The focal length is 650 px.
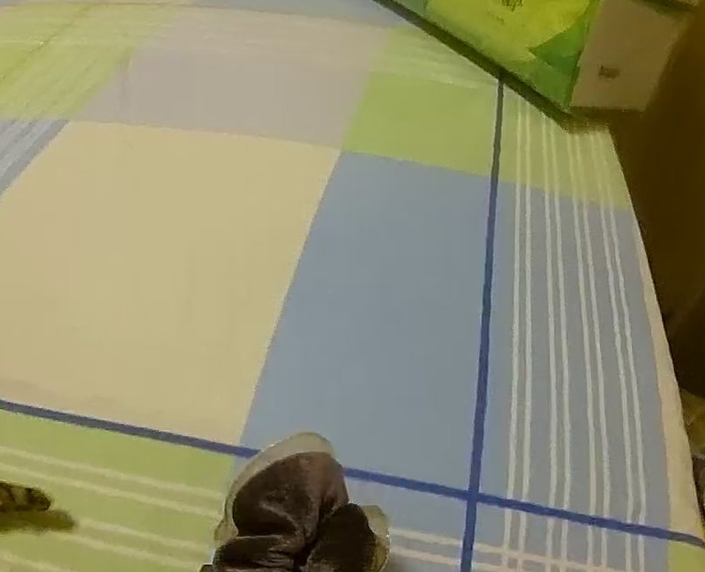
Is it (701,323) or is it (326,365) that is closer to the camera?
(326,365)

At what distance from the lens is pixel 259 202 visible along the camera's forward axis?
0.949ft

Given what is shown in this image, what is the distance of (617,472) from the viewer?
0.697 feet

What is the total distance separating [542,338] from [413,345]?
0.176 ft

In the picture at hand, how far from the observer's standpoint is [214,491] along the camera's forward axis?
190 millimetres

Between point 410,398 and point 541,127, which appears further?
point 541,127

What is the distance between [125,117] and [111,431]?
0.646ft

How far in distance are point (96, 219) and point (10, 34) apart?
9.93 inches

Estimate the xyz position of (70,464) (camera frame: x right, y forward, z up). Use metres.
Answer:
(-0.090, 0.190, -0.055)

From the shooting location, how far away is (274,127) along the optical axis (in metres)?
0.33

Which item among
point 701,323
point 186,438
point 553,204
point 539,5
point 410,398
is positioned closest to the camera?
point 186,438

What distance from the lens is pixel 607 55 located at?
0.35 meters

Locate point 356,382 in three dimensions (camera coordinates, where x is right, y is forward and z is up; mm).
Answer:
(2, 226, -33)

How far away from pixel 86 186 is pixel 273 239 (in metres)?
0.10

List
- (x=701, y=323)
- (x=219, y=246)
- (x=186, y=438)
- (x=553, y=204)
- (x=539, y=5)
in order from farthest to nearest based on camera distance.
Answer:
(x=701, y=323)
(x=539, y=5)
(x=553, y=204)
(x=219, y=246)
(x=186, y=438)

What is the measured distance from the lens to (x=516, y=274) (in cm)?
27.5

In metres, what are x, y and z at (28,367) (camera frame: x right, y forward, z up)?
(-0.115, 0.214, -0.026)

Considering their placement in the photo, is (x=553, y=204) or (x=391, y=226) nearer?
(x=391, y=226)

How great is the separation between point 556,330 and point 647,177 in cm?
46.0

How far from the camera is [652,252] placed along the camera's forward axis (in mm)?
686

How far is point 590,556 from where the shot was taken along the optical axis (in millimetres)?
190

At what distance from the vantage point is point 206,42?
404 mm

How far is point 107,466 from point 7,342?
0.230 feet
